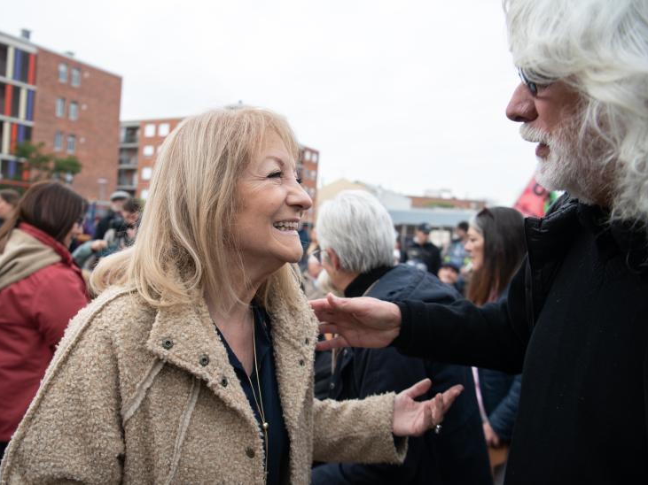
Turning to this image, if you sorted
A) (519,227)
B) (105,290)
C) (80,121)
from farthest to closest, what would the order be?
(80,121) → (519,227) → (105,290)

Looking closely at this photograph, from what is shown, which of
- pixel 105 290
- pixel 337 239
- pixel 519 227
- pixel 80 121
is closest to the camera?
pixel 105 290

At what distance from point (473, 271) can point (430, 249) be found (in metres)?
5.59

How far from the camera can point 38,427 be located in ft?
4.30

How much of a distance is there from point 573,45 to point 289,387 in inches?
50.3

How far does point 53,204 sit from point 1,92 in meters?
50.3

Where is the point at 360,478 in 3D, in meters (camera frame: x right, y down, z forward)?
(0.16, 1.02, 2.23)

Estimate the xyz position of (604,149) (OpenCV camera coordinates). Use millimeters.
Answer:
(707, -236, 1305)

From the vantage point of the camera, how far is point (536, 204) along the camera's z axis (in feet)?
21.0

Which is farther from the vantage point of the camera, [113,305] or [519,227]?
[519,227]

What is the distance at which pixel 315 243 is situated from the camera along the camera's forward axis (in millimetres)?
8327

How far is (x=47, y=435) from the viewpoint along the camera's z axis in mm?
1299

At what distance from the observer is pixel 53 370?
4.40ft

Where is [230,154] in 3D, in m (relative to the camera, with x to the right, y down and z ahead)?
(-0.30, -0.28, 1.63)

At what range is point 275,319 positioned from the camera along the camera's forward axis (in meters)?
1.88

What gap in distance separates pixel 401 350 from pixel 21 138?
52.2m

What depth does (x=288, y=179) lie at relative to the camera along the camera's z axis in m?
1.73

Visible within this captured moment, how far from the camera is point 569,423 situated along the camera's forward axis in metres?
1.33

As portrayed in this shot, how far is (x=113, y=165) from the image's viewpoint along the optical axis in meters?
53.3

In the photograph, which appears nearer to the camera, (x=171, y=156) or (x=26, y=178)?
(x=171, y=156)

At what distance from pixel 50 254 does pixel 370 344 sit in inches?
85.7

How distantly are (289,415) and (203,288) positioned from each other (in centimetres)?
49

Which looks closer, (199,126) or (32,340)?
(199,126)
